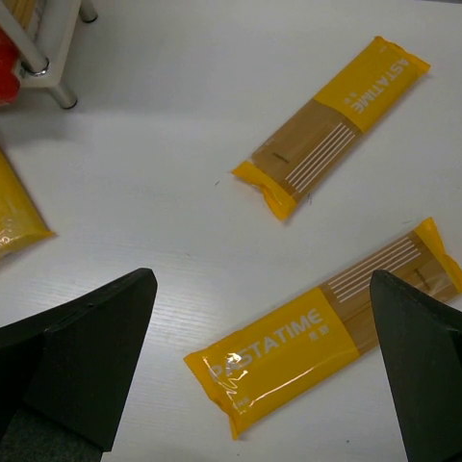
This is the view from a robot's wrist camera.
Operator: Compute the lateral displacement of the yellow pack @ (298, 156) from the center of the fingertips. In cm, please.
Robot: Right: 3.2 centimetres
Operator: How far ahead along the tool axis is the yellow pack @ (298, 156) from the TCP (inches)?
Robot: ~11.2 inches
